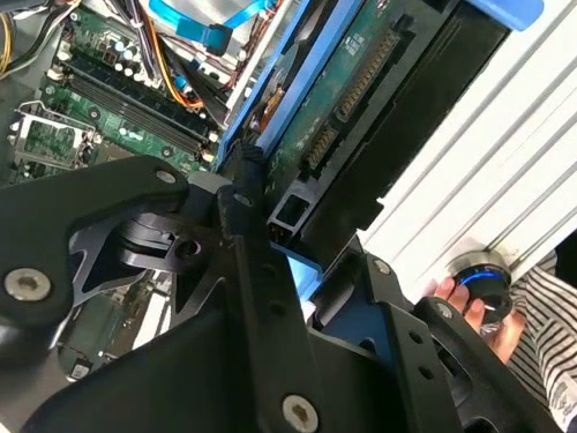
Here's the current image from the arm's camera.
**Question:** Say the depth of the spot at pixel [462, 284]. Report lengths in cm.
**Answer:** 50.0

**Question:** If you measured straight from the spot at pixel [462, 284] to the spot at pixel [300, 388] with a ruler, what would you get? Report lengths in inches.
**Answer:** 18.6

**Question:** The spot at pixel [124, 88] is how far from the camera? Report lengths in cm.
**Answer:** 37.8

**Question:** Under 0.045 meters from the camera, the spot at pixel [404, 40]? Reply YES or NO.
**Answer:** NO

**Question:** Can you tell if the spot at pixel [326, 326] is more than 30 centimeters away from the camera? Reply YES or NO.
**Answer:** NO

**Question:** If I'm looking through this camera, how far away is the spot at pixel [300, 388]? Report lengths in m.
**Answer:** 0.068

